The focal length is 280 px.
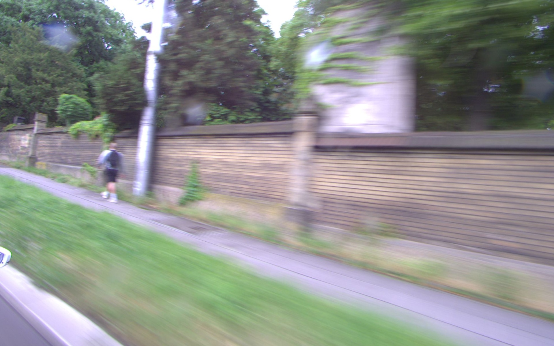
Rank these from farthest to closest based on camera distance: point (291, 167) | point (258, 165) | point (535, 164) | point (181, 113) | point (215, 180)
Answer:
1. point (181, 113)
2. point (215, 180)
3. point (258, 165)
4. point (291, 167)
5. point (535, 164)

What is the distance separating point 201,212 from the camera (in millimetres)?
7803

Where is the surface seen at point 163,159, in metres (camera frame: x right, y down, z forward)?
(-3.71, -0.66, 9.18)

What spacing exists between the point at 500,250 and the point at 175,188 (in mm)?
7921

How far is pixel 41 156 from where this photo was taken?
15833 mm

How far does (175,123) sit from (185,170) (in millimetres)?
1481

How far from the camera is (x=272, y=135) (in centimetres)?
676

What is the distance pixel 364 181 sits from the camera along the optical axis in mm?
5499

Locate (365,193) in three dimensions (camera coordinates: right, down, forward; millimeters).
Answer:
(1678, 232, 5506)

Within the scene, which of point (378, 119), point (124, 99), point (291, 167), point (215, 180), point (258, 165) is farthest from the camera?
point (124, 99)

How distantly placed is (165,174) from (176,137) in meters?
1.21

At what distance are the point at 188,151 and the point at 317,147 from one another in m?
4.33

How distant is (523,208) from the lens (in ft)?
13.6

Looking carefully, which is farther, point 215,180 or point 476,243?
point 215,180

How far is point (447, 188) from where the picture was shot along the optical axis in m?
4.70

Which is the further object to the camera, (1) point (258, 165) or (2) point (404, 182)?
(1) point (258, 165)

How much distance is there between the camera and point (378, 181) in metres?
5.35

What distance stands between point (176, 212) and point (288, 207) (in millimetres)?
3567

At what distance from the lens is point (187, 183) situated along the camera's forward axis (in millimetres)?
8349

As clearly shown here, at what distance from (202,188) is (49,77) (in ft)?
73.2

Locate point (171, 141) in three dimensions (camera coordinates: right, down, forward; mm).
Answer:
(-3385, -1200, 9041)

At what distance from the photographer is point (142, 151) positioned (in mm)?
9087

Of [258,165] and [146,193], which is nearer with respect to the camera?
[258,165]
